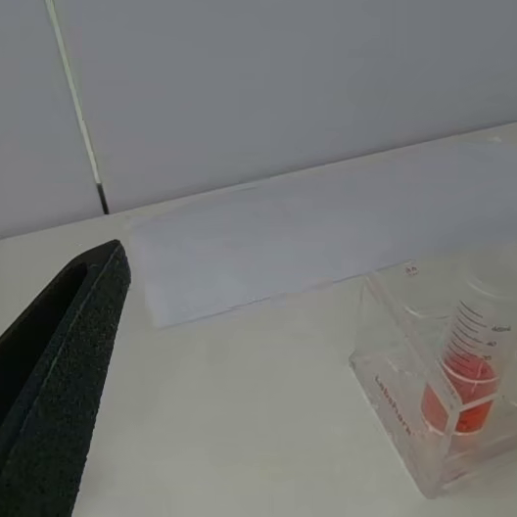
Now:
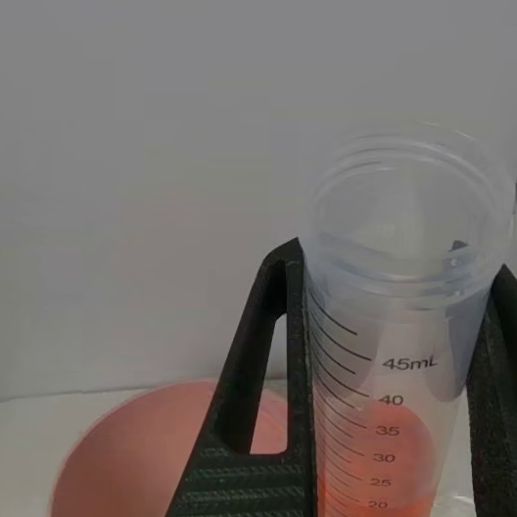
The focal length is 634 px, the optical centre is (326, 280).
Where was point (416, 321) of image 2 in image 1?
moved
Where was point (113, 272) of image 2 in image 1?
out of view
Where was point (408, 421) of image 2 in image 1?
moved
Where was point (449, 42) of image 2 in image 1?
out of view
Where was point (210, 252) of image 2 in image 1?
out of view
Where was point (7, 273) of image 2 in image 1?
out of view
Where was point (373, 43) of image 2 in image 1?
out of view
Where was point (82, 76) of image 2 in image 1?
out of view
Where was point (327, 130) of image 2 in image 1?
out of view
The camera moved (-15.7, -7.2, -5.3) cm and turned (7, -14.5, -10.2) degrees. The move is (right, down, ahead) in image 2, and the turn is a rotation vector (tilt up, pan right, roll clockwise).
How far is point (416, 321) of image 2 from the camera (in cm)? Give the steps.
Match in image 1: it moved, so can't triangulate
Depth by eye ≈ 9.8 cm
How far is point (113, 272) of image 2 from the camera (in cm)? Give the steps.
Match in image 1: out of view, so can't triangulate
Depth by eye ≈ 41.3 cm
